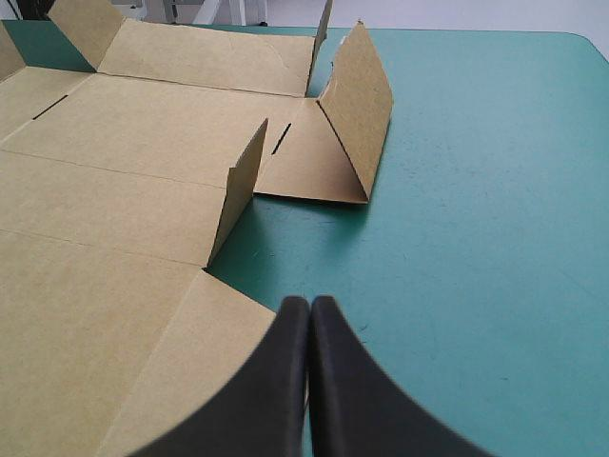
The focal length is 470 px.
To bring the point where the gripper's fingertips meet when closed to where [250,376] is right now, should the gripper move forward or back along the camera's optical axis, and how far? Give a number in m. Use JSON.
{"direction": "back", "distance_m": 0.041}

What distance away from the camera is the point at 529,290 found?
332 millimetres

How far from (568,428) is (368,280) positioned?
144mm

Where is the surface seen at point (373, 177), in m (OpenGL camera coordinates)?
(0.063, 0.026, -0.419)

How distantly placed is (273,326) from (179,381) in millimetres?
208

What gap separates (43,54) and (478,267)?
61.3cm

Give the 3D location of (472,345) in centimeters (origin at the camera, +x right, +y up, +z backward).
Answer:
(10.7, -8.8, -30.0)

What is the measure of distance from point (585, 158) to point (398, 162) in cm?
17.9

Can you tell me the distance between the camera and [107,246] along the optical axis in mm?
367

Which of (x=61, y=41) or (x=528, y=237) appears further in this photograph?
(x=61, y=41)

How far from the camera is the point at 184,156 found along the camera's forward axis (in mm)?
458

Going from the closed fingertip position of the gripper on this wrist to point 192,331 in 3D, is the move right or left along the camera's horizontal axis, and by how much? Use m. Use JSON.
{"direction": "left", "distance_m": 0.073}

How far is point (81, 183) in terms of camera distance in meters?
0.427

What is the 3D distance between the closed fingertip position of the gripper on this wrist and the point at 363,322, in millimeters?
198

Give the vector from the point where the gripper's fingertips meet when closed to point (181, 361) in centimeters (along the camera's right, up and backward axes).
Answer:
(-7.7, -6.3, -16.9)

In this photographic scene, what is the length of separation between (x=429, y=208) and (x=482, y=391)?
0.162 metres

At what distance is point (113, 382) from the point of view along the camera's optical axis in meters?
0.281

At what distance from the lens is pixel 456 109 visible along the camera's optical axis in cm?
52.2

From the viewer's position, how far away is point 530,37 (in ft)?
2.227

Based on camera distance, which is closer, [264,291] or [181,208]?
[264,291]

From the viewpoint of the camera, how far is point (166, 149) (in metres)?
0.468

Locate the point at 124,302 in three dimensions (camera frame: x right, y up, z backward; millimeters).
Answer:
(-123, -66, -326)

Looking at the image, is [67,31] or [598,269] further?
[67,31]

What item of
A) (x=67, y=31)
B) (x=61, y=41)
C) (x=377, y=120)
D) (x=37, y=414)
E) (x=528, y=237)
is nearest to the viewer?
(x=37, y=414)

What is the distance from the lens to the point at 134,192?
41.6cm

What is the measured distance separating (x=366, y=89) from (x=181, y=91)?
0.778 ft

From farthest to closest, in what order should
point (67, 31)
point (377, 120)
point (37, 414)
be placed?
point (67, 31)
point (377, 120)
point (37, 414)
